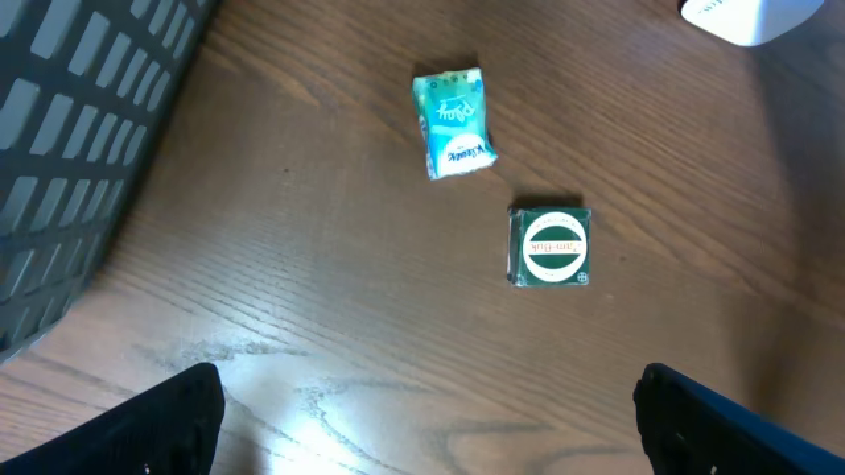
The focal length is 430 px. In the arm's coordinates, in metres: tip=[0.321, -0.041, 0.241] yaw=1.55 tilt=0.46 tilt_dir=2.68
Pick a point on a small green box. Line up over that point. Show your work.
Small green box: pixel (549, 230)
Where the gripper would land: (357, 266)
Gap right in the picture ≈ 0.150 m
Gap up in the picture ≈ 0.031 m
Picture right, in the arm's axes = (cos(yaw), sin(yaw)) = (cos(1.55), sin(1.55)) = (0.021, 1.000)
Picture up, in the arm's axes = (-sin(yaw), cos(yaw)) = (-1.000, 0.021)
Move = gap right × picture right + gap up × picture up = 0.150 × (0.021, 1.000) + 0.031 × (-1.000, 0.021) = (-0.028, 0.151) m
New position = tip + move = (0.321, -0.041) + (-0.028, 0.151) = (0.293, 0.110) m
Length of the move = √((-0.028)² + 0.151²) = 0.154 m
Lined up already (within 0.02 m)? 0.154 ≥ 0.02, so no
